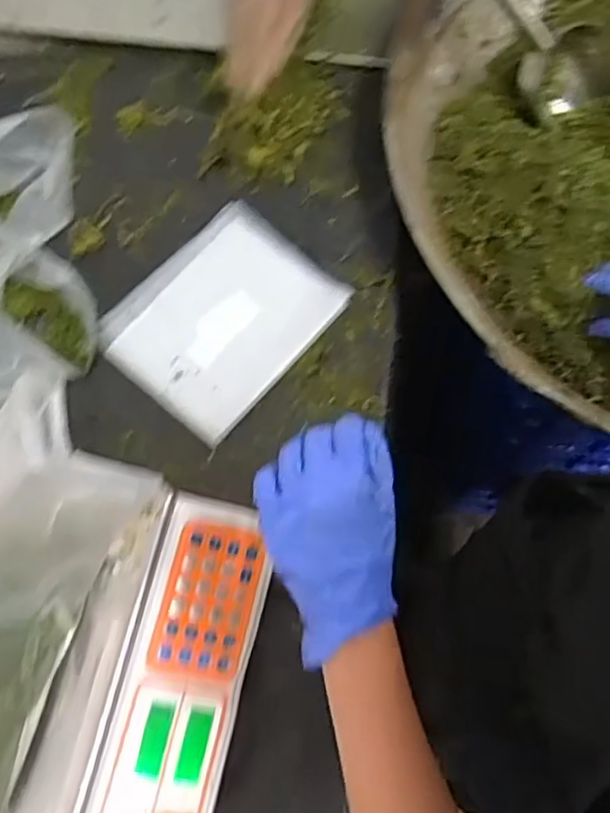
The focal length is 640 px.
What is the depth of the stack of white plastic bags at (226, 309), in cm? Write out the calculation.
Edges: (290, 242), (147, 395)
Real size ≈ 21.9 cm
Apparent size = √((290 - 147)² + (395 - 242)²) = 209 px
Distance from the camera = focal length × real size / apparent size = 640 × 21.9 / 209 = 67.1 cm
